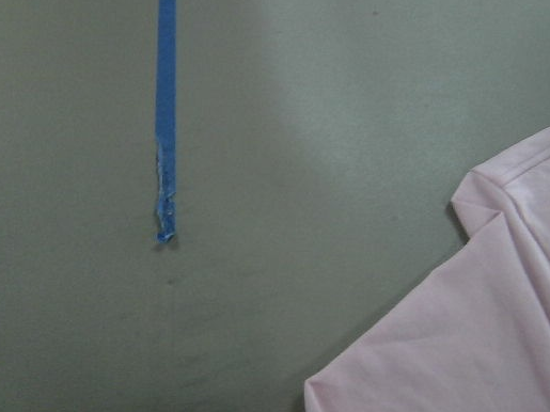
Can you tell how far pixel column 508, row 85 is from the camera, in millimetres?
Depth: 271 millimetres.
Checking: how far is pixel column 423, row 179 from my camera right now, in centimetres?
24.0 centimetres or so.
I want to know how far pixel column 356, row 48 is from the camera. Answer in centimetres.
Maybe 27.9 centimetres.
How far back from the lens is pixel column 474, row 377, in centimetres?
Close to 19.6 centimetres.
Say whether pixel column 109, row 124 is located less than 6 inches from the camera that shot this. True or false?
False
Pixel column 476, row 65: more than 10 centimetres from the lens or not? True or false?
True
